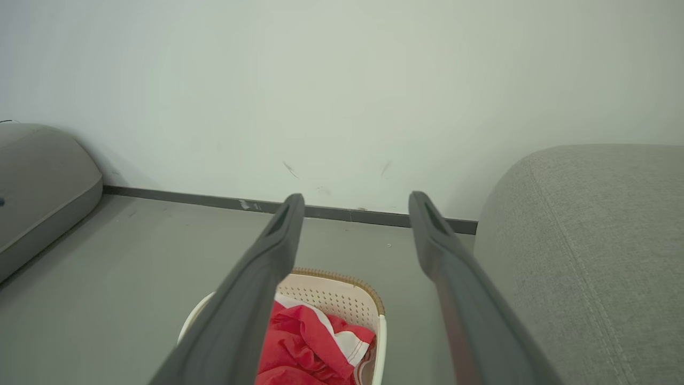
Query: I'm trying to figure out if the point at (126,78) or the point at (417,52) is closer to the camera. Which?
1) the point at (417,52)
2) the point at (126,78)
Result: 1
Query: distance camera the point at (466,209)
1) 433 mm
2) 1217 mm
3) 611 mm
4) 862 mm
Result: 3
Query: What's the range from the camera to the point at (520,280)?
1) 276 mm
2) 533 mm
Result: 1
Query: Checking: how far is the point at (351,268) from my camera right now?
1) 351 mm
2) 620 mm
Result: 2
